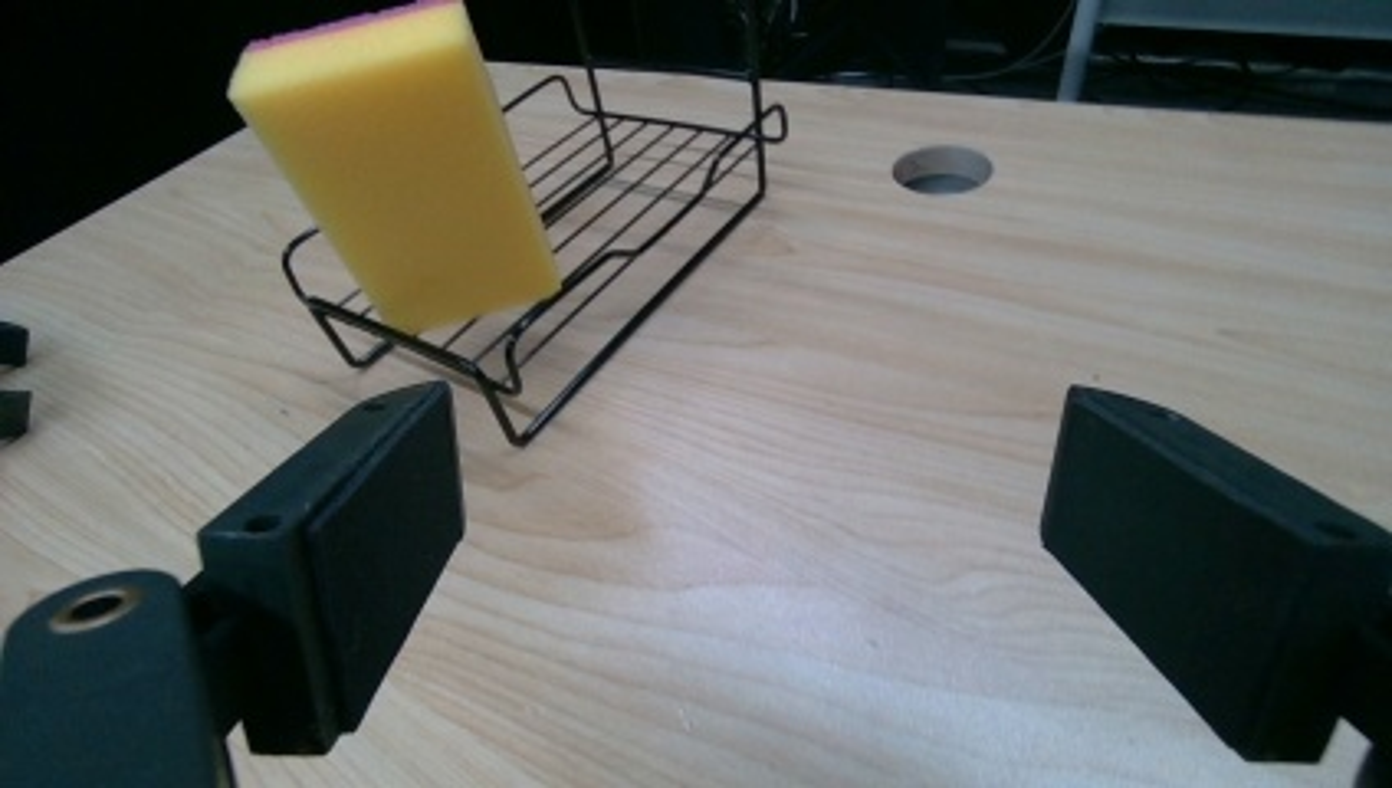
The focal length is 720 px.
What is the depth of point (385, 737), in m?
0.210
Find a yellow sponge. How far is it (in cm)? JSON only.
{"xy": [366, 100], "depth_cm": 20.8}
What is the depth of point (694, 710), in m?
0.200
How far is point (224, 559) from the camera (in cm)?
6.2
